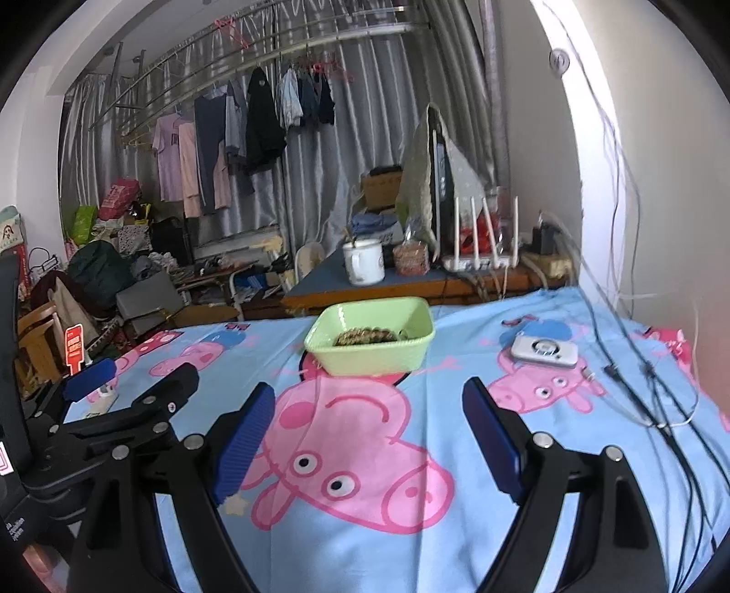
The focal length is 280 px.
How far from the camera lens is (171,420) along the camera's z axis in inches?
11.82

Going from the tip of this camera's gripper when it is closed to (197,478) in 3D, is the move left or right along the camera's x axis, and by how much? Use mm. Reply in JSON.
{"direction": "left", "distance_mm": 45}

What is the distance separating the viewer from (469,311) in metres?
0.497

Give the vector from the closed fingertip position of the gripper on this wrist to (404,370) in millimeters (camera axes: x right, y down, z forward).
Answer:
(48, 40, 231)

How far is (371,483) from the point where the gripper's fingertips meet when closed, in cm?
13.8

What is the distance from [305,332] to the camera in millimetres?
528

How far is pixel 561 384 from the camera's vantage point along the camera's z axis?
0.884 feet

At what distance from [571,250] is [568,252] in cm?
1.7

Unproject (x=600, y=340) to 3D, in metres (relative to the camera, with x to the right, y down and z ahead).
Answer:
(0.363, 0.045, 0.319)

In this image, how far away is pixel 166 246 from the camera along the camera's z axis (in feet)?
6.360

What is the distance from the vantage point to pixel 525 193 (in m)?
0.688

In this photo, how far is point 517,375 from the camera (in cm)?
30.9

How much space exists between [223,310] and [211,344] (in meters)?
1.258

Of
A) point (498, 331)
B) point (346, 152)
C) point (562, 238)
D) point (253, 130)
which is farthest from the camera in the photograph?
point (346, 152)

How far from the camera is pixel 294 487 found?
21.1cm

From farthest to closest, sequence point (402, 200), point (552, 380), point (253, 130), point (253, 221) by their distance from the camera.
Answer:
1. point (253, 221)
2. point (253, 130)
3. point (402, 200)
4. point (552, 380)

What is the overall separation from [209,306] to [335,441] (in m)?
1.850

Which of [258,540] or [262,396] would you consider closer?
[262,396]

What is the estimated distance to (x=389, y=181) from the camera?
1538mm

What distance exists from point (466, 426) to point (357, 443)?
0.112m

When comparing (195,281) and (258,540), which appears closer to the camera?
(258,540)

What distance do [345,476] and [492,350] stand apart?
0.897 ft

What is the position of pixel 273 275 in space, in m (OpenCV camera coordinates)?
(-0.732, -0.282, 2.095)

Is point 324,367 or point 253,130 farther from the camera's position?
point 253,130

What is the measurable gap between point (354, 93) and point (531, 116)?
1467 millimetres

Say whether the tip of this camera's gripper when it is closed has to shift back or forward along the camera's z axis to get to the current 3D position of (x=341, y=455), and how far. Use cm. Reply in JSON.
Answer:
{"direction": "forward", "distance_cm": 11.6}

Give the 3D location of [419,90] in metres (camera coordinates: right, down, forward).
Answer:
(0.366, -1.523, 1.450)
